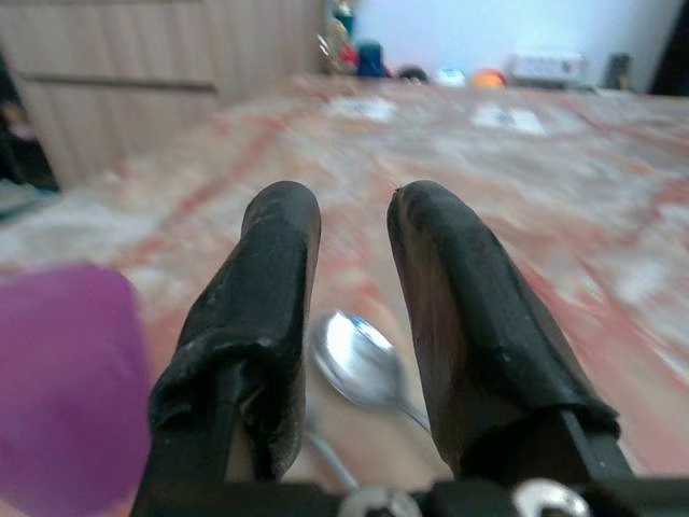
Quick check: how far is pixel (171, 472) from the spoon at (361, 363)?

~15.7 centimetres

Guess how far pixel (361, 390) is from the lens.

~20.8 centimetres

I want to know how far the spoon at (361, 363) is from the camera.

~21.3 centimetres

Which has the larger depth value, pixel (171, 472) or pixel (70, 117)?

pixel (70, 117)

